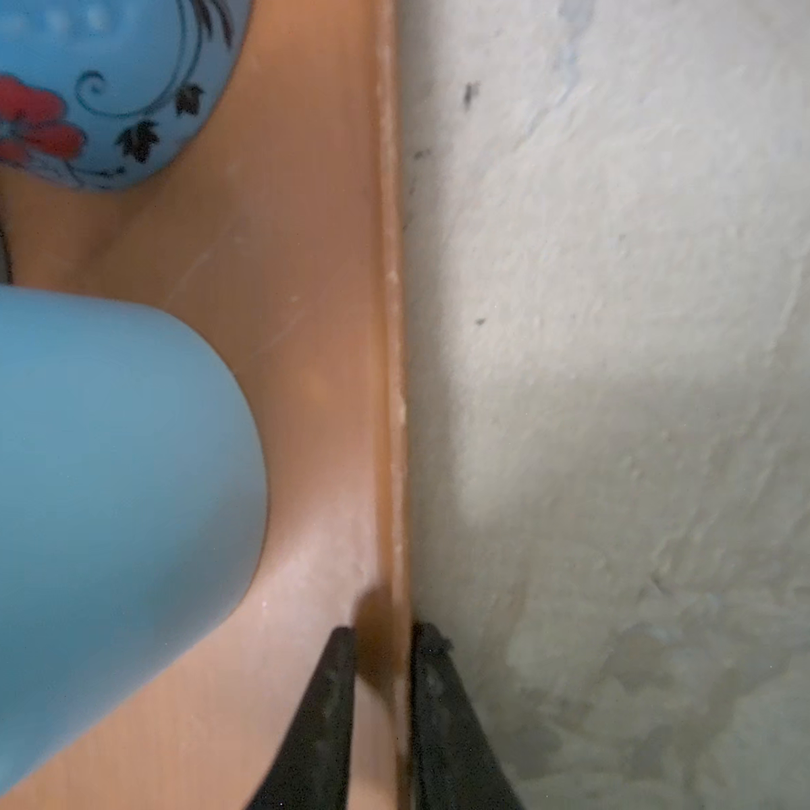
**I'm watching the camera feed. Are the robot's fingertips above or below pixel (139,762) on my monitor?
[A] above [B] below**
A

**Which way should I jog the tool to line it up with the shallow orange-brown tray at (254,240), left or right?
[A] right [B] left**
B

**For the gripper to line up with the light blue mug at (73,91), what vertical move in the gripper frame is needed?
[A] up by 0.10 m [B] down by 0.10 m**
A

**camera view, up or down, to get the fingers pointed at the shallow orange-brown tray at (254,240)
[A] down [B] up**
B

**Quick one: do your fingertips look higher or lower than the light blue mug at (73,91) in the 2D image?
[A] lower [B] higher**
A

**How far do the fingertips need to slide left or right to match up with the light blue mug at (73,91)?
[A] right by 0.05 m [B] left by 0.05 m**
B

